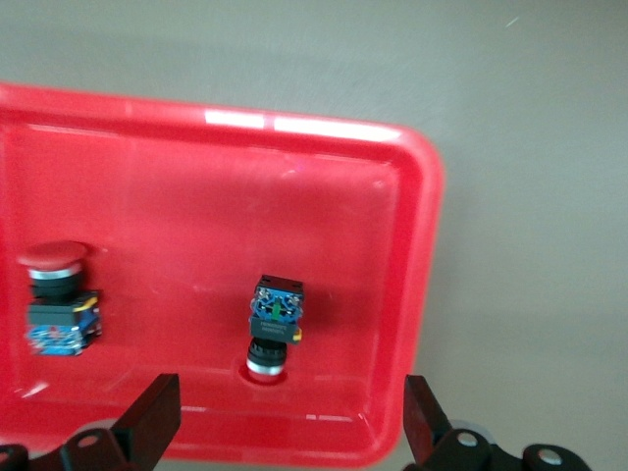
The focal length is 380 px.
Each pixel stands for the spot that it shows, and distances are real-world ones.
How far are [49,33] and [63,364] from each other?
0.243 m

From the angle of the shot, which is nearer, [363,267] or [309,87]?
[309,87]

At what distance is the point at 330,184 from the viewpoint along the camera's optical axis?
0.276 m

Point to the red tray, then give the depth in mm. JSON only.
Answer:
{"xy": [196, 196], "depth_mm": 275}

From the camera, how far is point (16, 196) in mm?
271

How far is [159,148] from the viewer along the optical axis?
0.874ft

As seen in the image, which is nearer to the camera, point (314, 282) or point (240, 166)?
point (240, 166)

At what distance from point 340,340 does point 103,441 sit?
0.710ft

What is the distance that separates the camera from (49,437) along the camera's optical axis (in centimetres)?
28.4

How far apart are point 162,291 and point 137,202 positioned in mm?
70

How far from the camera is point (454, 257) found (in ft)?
0.964

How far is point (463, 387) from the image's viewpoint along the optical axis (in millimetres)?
319

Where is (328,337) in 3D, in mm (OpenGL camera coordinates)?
(9, -77, -303)

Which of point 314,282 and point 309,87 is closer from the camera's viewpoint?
point 309,87

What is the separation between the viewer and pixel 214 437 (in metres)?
0.296

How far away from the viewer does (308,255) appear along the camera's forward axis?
0.288 meters

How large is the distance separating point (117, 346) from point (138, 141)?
16.1cm

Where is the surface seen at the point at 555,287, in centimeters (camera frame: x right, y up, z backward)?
(19.1, -3.9, -30.2)
